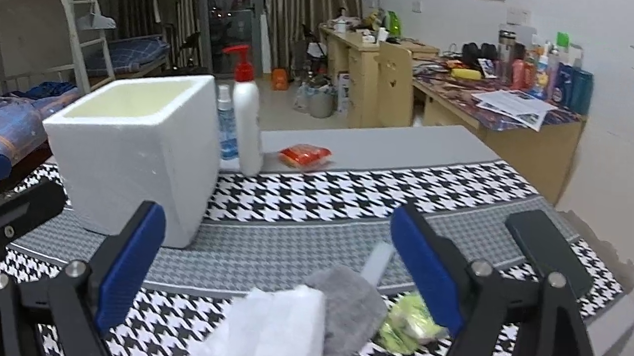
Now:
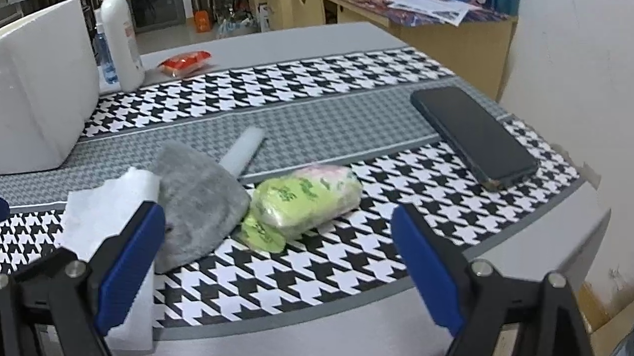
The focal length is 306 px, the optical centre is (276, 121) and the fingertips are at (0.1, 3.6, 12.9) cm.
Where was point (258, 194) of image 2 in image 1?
[399, 310]
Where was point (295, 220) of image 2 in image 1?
[431, 334]
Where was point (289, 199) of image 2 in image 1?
[427, 317]
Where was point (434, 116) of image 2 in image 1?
[523, 241]
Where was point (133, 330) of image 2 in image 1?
out of view
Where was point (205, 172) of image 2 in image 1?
[363, 291]
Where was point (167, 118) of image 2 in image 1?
[297, 217]
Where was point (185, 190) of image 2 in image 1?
[345, 305]
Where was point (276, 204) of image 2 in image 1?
[419, 322]
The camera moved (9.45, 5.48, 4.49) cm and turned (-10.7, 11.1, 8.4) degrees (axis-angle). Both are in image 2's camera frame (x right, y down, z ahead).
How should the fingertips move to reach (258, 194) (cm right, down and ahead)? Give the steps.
Match in image 1: (399, 310)
Lens distortion: too large to triangulate
Depth ≈ 20.7 cm
Right of the camera ≈ -1.3 cm
Down from the camera ≈ 5.1 cm
From the fingertips = (right, down, depth) - fingertips = (-1.3, 5.1, 20.7) - (0.1, 3.6, 12.9) = (-1.4, 1.5, 7.8) cm
Between the fingers? no
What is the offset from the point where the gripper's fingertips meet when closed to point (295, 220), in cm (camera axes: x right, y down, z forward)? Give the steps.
Match in image 1: (431, 334)
Lens distortion: too large to triangulate
Depth ≈ 18.3 cm
Right of the camera ≈ 1.2 cm
Down from the camera ≈ 6.2 cm
From the fingertips = (right, down, depth) - fingertips = (1.2, 6.2, 18.3) - (0.1, 3.6, 12.9) = (1.1, 2.6, 5.4) cm
Between the fingers? no
